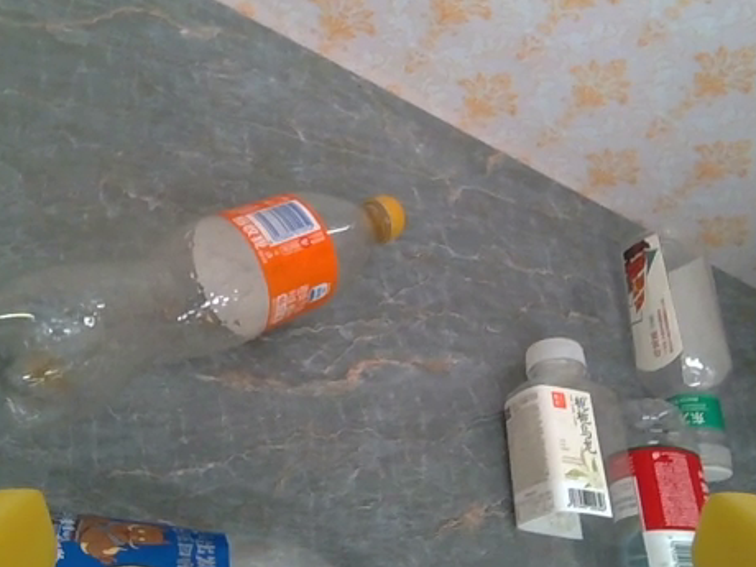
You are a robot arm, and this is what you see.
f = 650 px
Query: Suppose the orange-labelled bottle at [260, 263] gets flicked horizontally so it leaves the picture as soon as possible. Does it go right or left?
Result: left
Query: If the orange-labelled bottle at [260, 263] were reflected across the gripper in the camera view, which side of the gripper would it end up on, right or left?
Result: right
